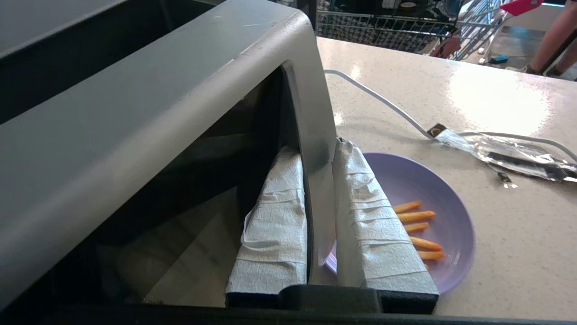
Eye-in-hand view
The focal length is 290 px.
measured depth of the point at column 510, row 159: 16.6 inches
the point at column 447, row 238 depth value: 13.8 inches
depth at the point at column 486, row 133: 17.8 inches
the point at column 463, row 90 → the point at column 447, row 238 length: 12.4 inches
